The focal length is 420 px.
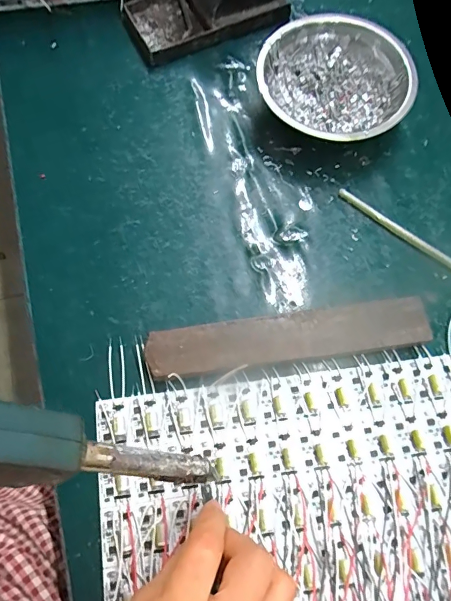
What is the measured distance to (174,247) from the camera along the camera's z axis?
337 mm

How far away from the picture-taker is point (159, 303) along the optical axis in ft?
1.053

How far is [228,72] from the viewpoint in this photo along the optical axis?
0.390 metres

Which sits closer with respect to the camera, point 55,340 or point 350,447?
point 350,447

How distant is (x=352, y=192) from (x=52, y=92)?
0.285 m

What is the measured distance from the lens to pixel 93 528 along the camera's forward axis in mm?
271

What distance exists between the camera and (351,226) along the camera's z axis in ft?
1.134

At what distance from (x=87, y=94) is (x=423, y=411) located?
37.8cm

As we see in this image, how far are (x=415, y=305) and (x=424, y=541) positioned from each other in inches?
6.14

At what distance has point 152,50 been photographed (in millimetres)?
384

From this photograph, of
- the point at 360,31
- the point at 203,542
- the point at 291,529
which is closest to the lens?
the point at 203,542

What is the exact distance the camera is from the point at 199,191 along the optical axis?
353 mm

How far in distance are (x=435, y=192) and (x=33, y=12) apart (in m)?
0.411

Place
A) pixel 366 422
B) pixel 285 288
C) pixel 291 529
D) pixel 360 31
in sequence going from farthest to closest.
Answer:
pixel 360 31 > pixel 285 288 > pixel 366 422 > pixel 291 529

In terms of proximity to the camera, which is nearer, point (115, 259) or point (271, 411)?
point (271, 411)

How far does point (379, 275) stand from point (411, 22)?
254mm

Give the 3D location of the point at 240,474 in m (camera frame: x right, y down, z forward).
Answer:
(0.010, 0.117, 0.282)

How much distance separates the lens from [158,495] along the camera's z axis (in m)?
0.276

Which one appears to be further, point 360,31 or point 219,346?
point 360,31

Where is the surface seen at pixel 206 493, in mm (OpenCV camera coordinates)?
(-12, 129, 278)

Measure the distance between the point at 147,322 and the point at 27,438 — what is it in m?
0.149

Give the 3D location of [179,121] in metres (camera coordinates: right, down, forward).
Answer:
(-0.041, -0.157, 0.372)

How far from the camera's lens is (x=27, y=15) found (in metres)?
0.414
